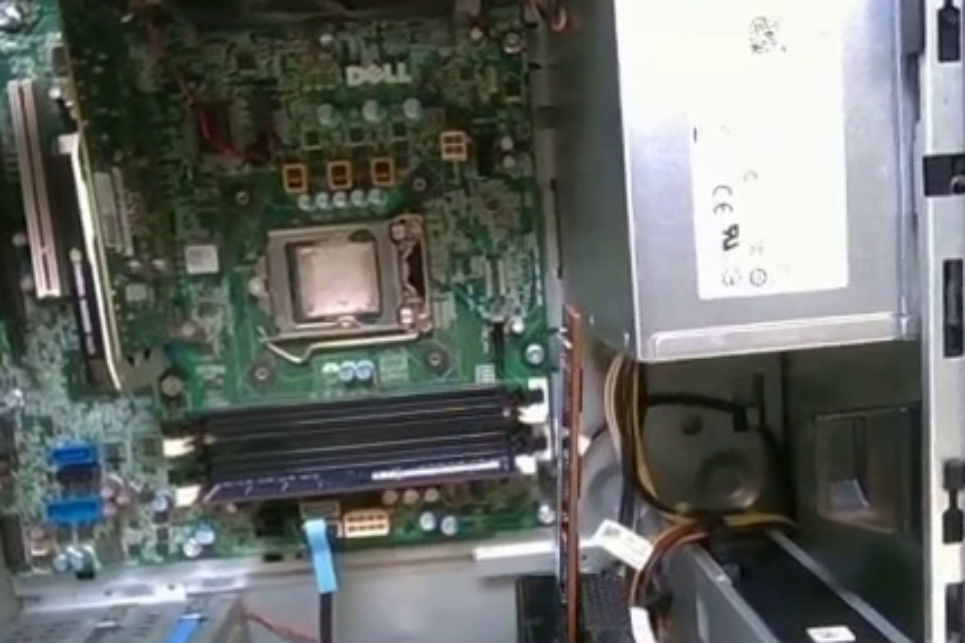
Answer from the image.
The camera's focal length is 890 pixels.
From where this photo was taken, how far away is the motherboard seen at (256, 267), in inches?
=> 14.7
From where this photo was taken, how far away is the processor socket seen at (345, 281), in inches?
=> 14.7
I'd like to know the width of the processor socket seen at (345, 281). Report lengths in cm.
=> 4.7
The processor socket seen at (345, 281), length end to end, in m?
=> 0.066
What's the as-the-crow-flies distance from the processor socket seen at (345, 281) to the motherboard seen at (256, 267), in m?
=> 0.038
